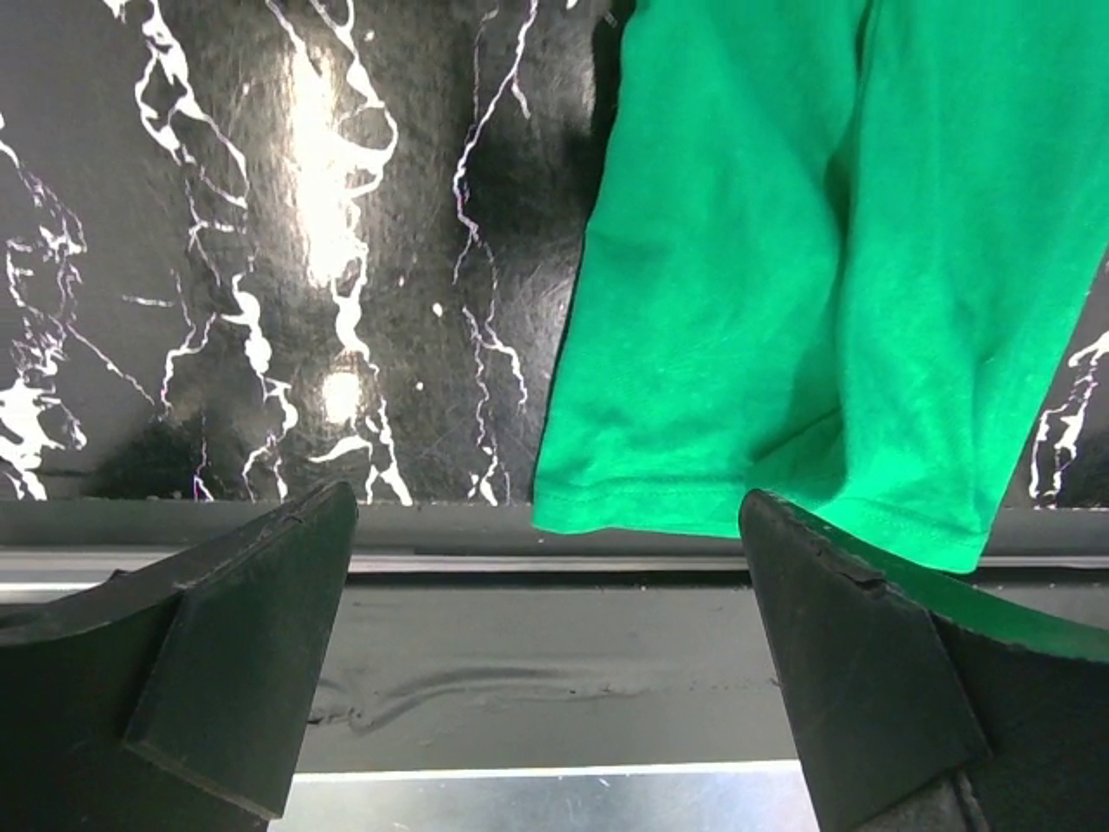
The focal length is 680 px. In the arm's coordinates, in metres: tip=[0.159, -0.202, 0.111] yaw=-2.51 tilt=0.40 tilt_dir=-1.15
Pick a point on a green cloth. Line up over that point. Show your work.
Green cloth: at (849, 233)
Where the gripper would land: (526, 343)
Gap right in the image ≈ 0.097 m
Gap up in the image ≈ 0.044 m
Image right, in the arm's axes = (cos(yaw), sin(yaw)) = (cos(-2.51), sin(-2.51)) = (-0.807, -0.590)
Image up, in the arm's axes = (-sin(yaw), cos(yaw)) = (0.590, -0.807)
Move = gap right × image right + gap up × image up = 0.097 × (-0.807, -0.590) + 0.044 × (0.590, -0.807) = (-0.052, -0.093) m
Goal = tip + move = (0.159, -0.202) + (-0.052, -0.093) = (0.107, -0.295) m
Length of the move = √((-0.052)² + (-0.093)²) = 0.107 m
Lined up to begin with (within 0.02 m)? 0.107 ≥ 0.02, so no
